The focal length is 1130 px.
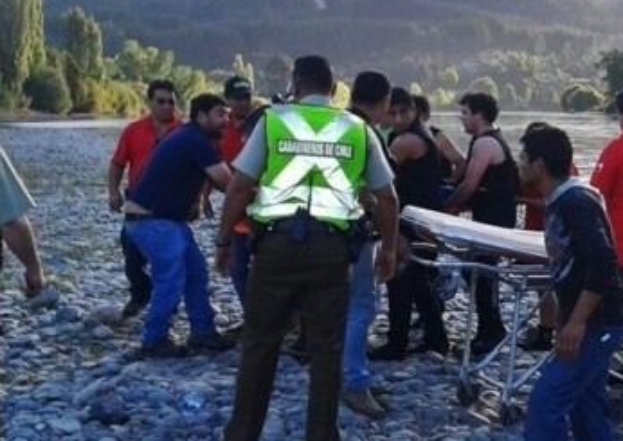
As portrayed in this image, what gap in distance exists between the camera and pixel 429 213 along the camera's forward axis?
27.2 feet

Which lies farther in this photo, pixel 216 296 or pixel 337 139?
pixel 216 296

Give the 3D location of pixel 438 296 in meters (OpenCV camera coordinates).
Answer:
(1.16, 0.69, 10.34)

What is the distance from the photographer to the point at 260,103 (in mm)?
11135

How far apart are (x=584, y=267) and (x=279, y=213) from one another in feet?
5.95

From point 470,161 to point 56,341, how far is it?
4.09 metres

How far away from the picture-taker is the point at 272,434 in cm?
748

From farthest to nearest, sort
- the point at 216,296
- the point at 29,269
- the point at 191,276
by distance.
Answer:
the point at 216,296, the point at 191,276, the point at 29,269

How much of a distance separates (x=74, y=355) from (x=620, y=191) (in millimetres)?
5064

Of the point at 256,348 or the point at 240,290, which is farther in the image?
the point at 240,290

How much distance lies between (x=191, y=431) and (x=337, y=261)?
5.92ft

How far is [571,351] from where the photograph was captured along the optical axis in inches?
226

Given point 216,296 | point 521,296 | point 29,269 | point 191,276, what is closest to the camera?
point 29,269

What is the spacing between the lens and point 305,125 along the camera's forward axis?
21.6 feet

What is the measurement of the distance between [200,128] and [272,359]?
10.2ft

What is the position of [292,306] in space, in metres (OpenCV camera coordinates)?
(-0.10, 0.50, 6.71)

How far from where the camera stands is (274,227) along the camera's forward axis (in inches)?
260

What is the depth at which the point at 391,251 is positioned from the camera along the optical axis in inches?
273

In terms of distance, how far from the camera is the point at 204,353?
9.69 m

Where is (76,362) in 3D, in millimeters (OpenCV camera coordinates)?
(-1918, 1169, 9738)

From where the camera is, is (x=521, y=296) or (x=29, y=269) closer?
(x=29, y=269)

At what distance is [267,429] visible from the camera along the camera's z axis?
758cm

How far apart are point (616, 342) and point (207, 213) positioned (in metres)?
5.09
